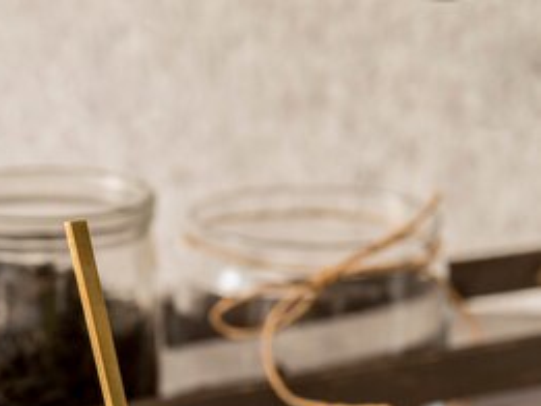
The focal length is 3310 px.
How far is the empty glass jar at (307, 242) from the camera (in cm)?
98.4
